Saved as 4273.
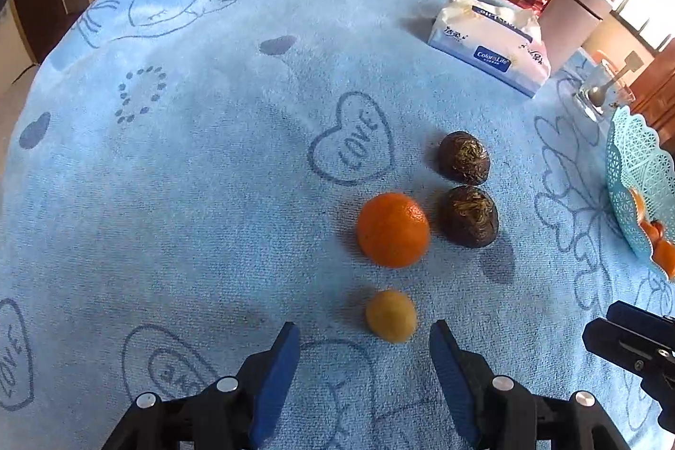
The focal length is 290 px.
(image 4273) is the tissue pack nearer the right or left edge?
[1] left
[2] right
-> [2] right
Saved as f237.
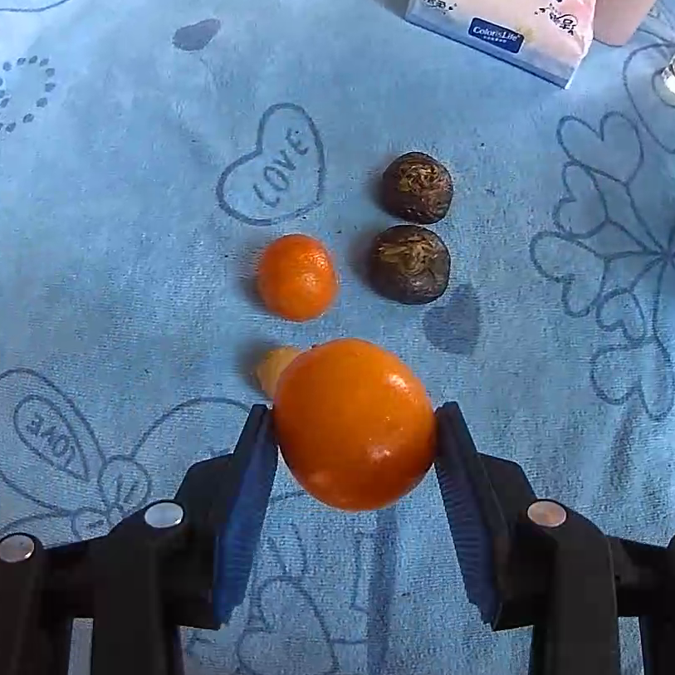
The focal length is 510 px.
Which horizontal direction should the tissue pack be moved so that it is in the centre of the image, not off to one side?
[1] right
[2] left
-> [2] left
